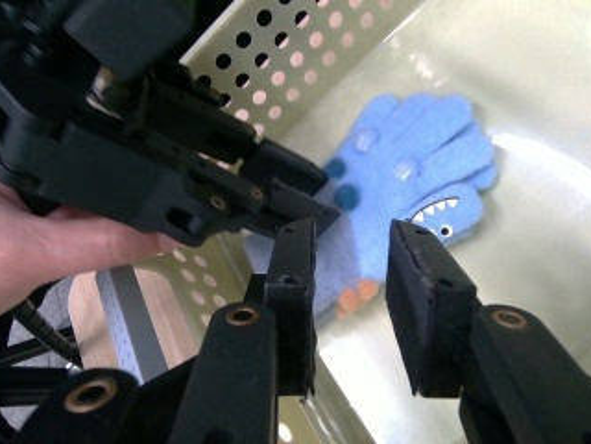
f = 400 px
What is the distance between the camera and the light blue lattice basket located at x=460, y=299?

I can't tell, because I don't see any light blue lattice basket.

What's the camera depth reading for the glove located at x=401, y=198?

about 18.6 cm

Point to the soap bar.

I'd need a view that shows the soap bar, and this one doesn't.

